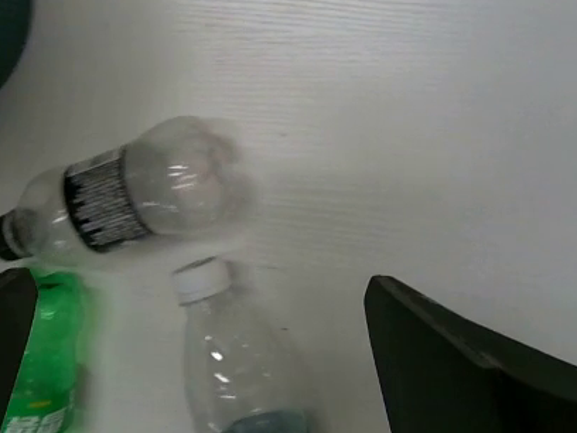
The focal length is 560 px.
How far must the fingertips go to be at the bottle near (245, 381)?
It measures 8.9 in.
